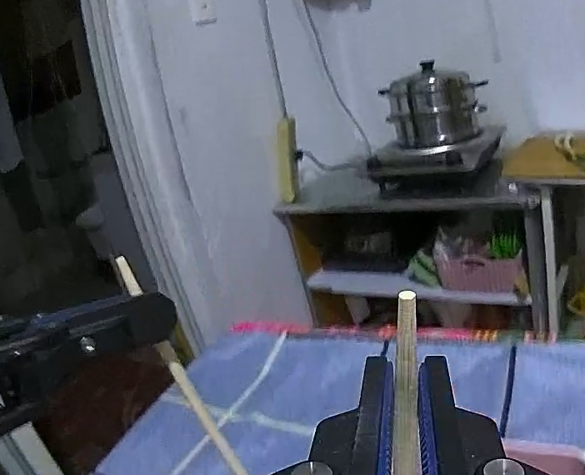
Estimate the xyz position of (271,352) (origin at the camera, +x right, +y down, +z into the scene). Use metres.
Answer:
(-0.031, 0.153, 0.681)

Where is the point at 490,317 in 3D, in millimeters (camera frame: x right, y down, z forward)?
(599, 248, 1470)

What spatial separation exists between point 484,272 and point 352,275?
0.434m

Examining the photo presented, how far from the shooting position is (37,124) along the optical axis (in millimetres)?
3054

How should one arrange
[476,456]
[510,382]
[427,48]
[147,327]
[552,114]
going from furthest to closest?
1. [427,48]
2. [552,114]
3. [510,382]
4. [147,327]
5. [476,456]

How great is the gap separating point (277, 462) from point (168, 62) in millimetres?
988

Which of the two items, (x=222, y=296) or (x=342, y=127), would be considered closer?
(x=222, y=296)

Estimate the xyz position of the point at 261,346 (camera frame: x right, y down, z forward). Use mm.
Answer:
(-46, 150, 704)

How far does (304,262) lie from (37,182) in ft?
8.239

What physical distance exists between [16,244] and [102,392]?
1646 millimetres

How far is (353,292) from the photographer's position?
147.0cm

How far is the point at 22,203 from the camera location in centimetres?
315.5

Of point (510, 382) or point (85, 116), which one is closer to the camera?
point (510, 382)

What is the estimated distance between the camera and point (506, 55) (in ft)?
4.519

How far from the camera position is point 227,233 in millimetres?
1346

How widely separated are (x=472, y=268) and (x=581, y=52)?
28.36 inches

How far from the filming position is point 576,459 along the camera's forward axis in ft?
0.768

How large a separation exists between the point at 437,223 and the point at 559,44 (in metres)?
0.648

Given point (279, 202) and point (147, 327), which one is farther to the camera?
point (279, 202)

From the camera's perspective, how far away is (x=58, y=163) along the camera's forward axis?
319.5 cm

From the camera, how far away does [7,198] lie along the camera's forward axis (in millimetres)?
3068

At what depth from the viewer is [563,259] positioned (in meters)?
1.195

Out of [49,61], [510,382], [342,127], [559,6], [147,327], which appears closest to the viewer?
[147,327]
